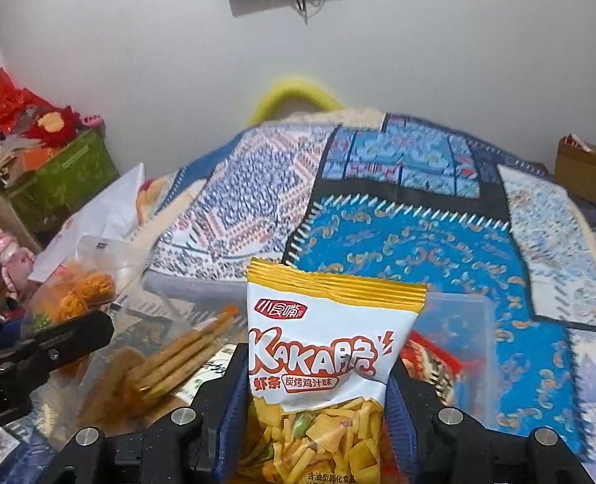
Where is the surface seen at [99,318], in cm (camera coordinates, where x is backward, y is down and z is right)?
(-13.9, 3.5, -9.8)

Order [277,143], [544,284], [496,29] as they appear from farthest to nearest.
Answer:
[496,29] > [277,143] > [544,284]

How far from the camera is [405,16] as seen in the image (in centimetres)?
90.1

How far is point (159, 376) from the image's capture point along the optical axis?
167 millimetres

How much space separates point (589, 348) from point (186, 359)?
0.302 metres

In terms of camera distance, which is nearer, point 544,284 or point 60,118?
point 544,284

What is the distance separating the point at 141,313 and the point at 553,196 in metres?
0.529

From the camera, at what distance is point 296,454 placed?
84mm

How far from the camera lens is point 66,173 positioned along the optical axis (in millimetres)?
1208

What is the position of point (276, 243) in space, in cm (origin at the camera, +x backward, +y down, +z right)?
(-33.9, 0.2, -2.2)

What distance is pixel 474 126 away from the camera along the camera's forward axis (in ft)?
3.597

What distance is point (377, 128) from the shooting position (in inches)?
17.76

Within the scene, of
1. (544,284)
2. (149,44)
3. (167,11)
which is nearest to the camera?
(544,284)

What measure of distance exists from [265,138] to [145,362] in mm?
371

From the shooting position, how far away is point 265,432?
0.090m

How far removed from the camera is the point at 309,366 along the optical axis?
9.5 centimetres

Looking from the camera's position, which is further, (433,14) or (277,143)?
(433,14)

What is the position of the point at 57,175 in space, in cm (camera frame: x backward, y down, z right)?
(-115.7, -32.0, -105.6)

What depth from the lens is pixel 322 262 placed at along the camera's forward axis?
0.304 metres

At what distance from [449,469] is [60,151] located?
163.2 centimetres

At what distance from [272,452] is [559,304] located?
0.855ft

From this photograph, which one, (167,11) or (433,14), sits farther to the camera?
(167,11)

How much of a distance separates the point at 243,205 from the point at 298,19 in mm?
957
